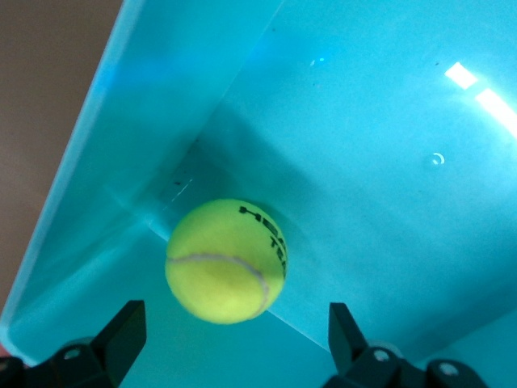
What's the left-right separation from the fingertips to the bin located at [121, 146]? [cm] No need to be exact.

4 cm to the left.

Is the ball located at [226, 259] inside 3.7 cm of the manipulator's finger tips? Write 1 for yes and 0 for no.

1

